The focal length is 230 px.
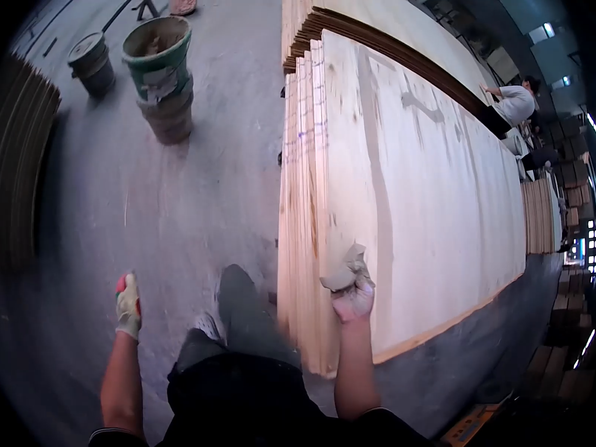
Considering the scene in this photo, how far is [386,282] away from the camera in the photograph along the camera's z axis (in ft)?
2.272

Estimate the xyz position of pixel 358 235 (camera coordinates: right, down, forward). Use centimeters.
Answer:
(17.7, 3.4, 65.7)

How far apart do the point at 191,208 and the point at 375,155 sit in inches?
39.78

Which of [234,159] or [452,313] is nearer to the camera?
[452,313]

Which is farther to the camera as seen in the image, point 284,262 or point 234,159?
point 234,159

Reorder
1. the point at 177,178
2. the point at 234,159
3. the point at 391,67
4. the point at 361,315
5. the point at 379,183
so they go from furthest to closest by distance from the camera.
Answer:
the point at 234,159 > the point at 177,178 > the point at 391,67 > the point at 379,183 > the point at 361,315

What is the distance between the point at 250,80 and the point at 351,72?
0.999m

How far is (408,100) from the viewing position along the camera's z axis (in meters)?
0.820

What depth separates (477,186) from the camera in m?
1.001

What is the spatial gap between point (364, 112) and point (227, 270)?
0.747 m

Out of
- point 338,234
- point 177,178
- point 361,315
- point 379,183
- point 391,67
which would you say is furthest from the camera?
point 177,178

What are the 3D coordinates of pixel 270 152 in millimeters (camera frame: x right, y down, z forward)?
(-182, -472, 1458)

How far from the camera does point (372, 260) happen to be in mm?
678

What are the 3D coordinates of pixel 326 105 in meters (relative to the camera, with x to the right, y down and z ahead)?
(0.088, -0.380, 0.664)

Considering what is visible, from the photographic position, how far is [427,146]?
0.830m

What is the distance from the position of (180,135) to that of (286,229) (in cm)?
89.8

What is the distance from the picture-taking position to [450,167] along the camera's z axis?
0.887 metres

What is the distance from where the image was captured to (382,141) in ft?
2.391

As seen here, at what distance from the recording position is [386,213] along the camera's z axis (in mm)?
708

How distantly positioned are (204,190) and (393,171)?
40.07 inches

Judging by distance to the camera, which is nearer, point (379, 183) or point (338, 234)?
point (338, 234)

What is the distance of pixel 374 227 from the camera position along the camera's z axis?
0.687 m

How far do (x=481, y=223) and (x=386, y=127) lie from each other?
814 millimetres
